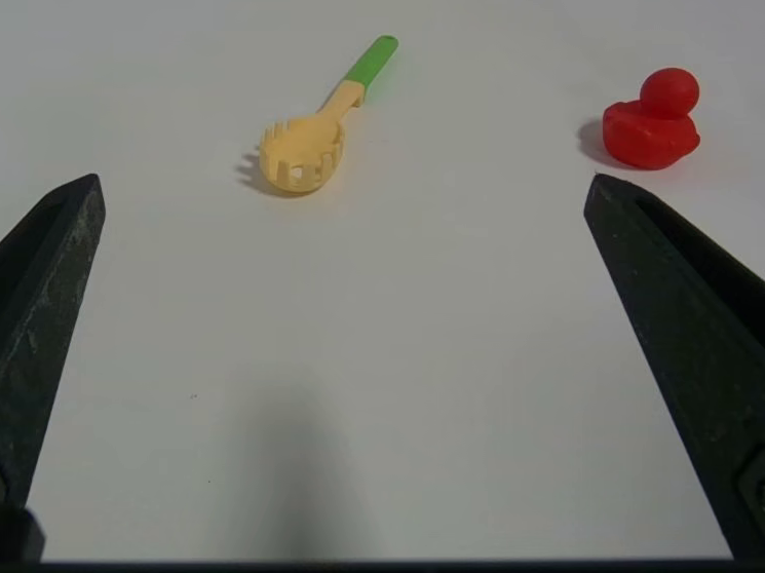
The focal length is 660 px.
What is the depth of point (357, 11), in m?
0.487
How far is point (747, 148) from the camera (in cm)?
36.1
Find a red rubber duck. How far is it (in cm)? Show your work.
Pixel: (648, 129)
Endpoints: (614, 156), (698, 92)
Size in the image = √((698 − 614)² + (156 − 92)²) = 106 px
Real size ≈ 5.0 cm
Depth = focal length × real size / size in the image = 660 × 5.0 / 106 = 31.1 cm
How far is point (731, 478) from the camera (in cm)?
8.3
